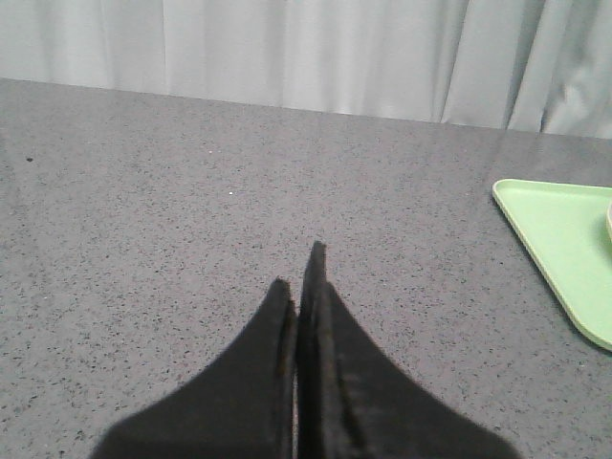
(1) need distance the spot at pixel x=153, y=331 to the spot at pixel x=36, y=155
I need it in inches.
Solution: 12.8in
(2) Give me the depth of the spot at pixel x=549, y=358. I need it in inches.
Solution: 14.2in
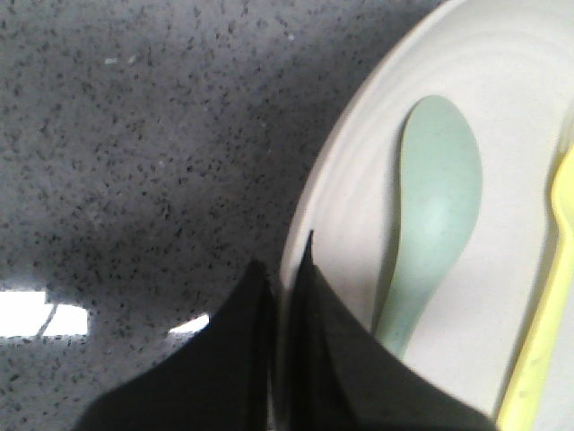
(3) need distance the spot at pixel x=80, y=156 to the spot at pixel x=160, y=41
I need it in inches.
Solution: 2.3in
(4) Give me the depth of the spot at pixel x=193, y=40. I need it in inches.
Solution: 7.4in
